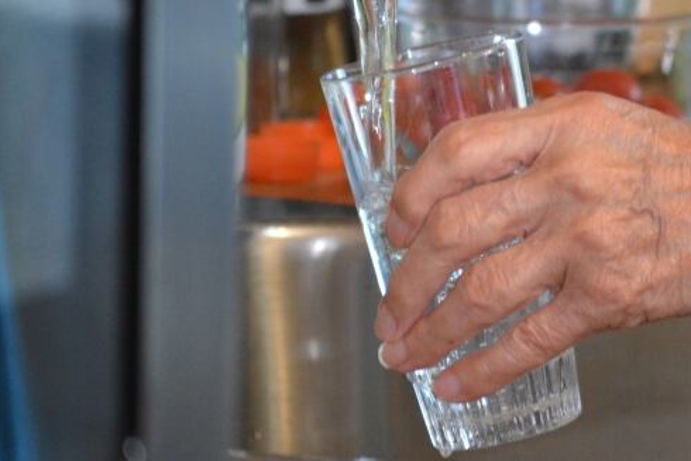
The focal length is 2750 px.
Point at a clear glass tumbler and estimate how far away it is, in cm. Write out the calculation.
Position in the image: (392, 150)
Edge pixels: (404, 51), (502, 443)
Size in pixels = √((502 − 404)² + (443 − 51)²) = 404 px
Real size ≈ 14.0 cm
Depth = focal length × real size / size in pixels = 2750 × 14.0 / 404 = 95.3 cm
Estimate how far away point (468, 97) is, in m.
0.955
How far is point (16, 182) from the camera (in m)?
0.649
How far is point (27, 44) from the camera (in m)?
0.645
